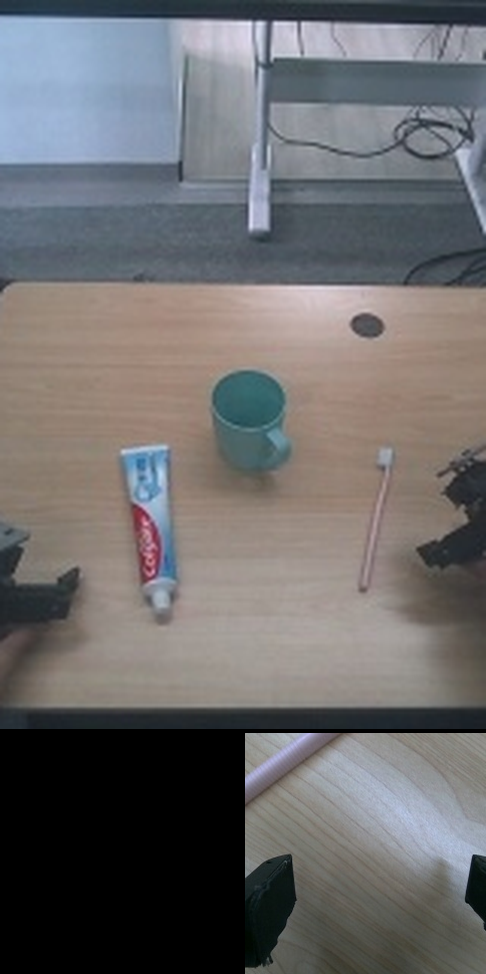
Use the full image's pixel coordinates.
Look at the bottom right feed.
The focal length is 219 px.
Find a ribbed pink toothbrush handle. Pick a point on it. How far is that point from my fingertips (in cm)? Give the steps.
Where the fingertips would meet: pixel (378, 865), depth ≈ 11.2 cm
Ribbed pink toothbrush handle: pixel (251, 783), depth ≈ 11.5 cm
Forward = object depth - fingertip depth = 11.5 - 11.2 = 0.3 cm
Right of the fingertips ≈ -6.7 cm
Down from the fingertips ≈ -4.3 cm
Straight-line distance = √(forward² + right² + down²) = √(0.3² + (-6.7)² + (-4.3)²) = 8.0 cm
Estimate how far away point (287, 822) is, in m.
0.123
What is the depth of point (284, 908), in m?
0.082
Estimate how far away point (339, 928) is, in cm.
12.1
